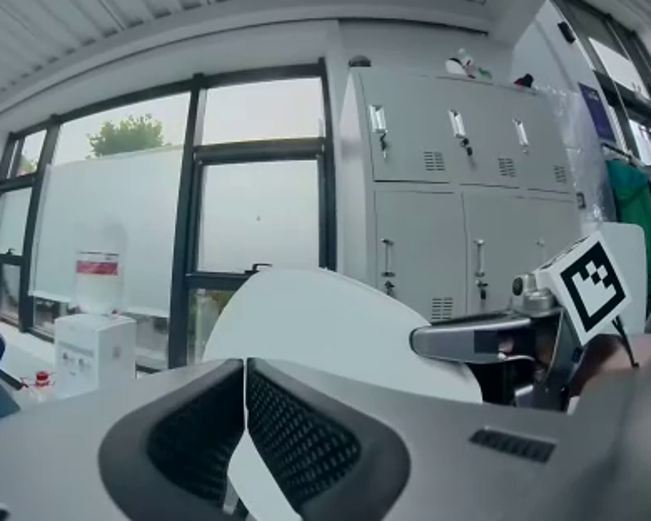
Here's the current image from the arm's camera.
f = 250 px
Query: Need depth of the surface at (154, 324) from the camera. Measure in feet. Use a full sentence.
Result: In this image, the depth of the surface at (154, 324) is roughly 4.8 ft.
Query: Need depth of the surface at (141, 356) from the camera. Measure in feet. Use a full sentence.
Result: In this image, the depth of the surface at (141, 356) is roughly 4.7 ft.
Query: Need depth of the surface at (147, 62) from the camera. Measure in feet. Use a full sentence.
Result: In this image, the depth of the surface at (147, 62) is roughly 4.0 ft.
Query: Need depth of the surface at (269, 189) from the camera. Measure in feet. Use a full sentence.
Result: In this image, the depth of the surface at (269, 189) is roughly 5.0 ft.
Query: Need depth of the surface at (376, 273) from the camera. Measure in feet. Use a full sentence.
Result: In this image, the depth of the surface at (376, 273) is roughly 2.6 ft.
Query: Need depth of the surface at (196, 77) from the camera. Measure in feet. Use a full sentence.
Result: In this image, the depth of the surface at (196, 77) is roughly 4.8 ft.
